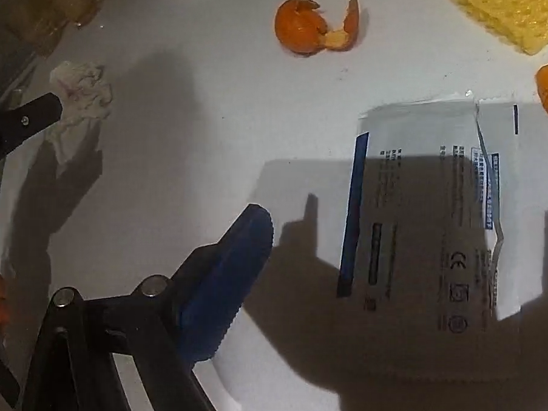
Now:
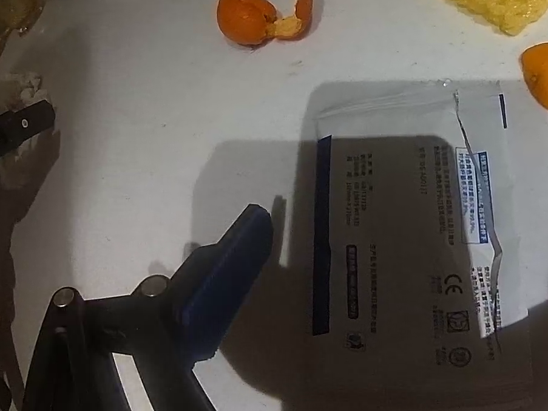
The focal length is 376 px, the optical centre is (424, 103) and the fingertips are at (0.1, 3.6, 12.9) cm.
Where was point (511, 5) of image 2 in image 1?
[530, 28]
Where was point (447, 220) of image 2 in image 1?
[459, 206]
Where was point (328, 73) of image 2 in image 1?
[370, 80]
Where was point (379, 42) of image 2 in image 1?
[415, 56]
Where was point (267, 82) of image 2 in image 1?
[317, 86]
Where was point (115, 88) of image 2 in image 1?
[176, 84]
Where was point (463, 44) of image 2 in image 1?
[488, 61]
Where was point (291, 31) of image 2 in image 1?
[340, 42]
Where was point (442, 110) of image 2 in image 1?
[463, 116]
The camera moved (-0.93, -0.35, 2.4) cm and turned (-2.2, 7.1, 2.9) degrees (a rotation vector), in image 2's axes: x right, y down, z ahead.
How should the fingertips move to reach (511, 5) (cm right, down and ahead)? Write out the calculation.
Same point in image 1: (530, 28)
Lens distortion: small
Without the rotation = (530, 28) rotated by (2.2, -7.1, -2.9) degrees = (478, 11)
Shift in x = 478 - 511 = -33 px
Pixels from centre = 478 - 424 = 54 px
Depth = (focal length * move right - pixels from centre * move ahead) / shift = (376 * (-0.93) - 54 * 2.4) / (-33) = (-349.68 - 129.6) / (-33) = -479.28 / (-33) = 14.5 cm
Right of the camera: about 3.5 cm
Down from the camera: about -3.9 cm
From the fingertips = (right, down, depth) - fingertips = (3.5, -3.9, 14.5) - (0.1, 3.6, 12.9) = (3.4, -7.5, 1.6) cm
Between the fingers? no
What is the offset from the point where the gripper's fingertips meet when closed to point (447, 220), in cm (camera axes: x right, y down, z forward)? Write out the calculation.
Same point in image 1: (459, 206)
Lens distortion: small
Without the rotation = (459, 206) rotated by (2.2, -7.1, -2.9) degrees = (417, 189)
Shift in y = 189 - 220 = -31 px
Pixels from centre = 189 - 103 = 86 px
Depth = (focal length * move down - pixels from centre * move ahead) / shift = (376 * (-0.35) - 86 * 2.4) / (-31) = (-131.6 - 206.4) / (-31) = -338 / (-31) = 10.9 cm
Right of the camera = (x - centre x) * depth / focal length = (447 - 424) * 10.9 / 376 = 0.7 cm
Down from the camera = (y - centre y) * depth / focal length = (220 - 103) * 10.9 / 376 = 3.4 cm
From the fingertips = (right, down, depth) - fingertips = (0.7, 3.4, 10.9) - (0.1, 3.6, 12.9) = (0.6, -0.2, -2.0) cm
Between the fingers? yes
